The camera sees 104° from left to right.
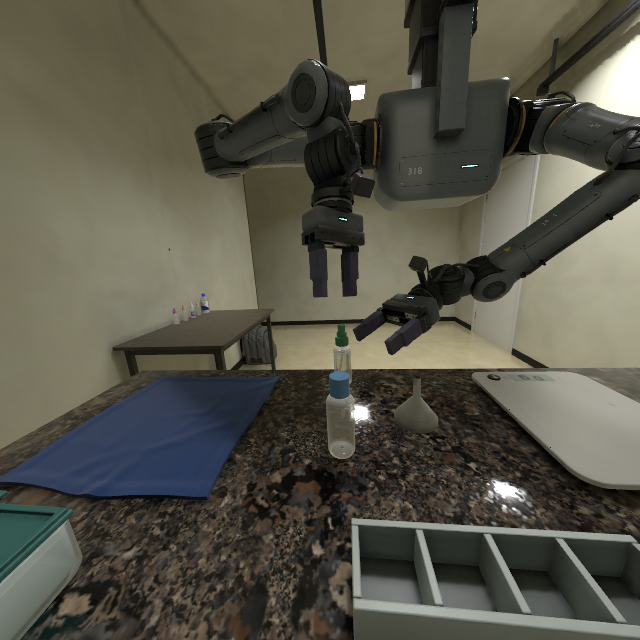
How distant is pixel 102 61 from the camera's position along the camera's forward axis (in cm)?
127.4

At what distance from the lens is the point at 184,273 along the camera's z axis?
1.872 meters

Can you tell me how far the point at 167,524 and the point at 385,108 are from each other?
887 mm

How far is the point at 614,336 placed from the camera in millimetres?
1666

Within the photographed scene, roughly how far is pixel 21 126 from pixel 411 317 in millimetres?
1583

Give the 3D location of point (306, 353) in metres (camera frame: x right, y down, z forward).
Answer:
(-0.168, 0.418, 3.074)

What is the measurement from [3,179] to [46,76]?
528mm

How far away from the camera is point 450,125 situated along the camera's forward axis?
58.2 cm

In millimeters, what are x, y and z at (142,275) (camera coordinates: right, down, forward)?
(-1070, -268, 1486)

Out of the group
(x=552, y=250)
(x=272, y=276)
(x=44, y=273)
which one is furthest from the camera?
(x=272, y=276)

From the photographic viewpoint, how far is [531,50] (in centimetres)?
202.6

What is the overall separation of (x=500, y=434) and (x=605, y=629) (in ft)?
0.653

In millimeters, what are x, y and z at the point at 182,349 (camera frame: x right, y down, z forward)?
(-681, 146, 1220)

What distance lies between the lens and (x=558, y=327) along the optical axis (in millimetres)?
2106

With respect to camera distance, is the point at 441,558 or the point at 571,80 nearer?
the point at 441,558

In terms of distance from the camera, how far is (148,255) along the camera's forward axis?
1536mm

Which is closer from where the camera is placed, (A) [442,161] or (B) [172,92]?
(A) [442,161]

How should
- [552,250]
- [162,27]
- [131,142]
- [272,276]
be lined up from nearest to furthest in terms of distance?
[552,250] → [131,142] → [162,27] → [272,276]

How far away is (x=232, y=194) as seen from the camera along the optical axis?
106.93 inches

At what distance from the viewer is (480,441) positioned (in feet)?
0.963

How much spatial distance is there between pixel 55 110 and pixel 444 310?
14.817 feet

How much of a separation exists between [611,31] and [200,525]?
3084 millimetres

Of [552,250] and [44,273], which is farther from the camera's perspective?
[44,273]
